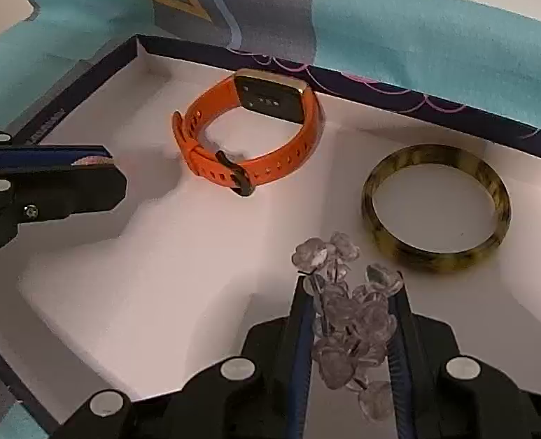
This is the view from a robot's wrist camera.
(1) what's the real distance the surface at 179,284 to the surface at 120,365
Reply in plain English.
Solution: Approximately 41 millimeters.
(2) How big is the depth gap between the surface at 337,116 and the surface at 407,211? Reply in plain English.
Solution: The surface at 337,116 is 30 millimeters farther back.
(3) Depth comparison between the surface at 486,324 and the surface at 357,162: which is farther? Reply in plain English.
Solution: My answer is the surface at 357,162.
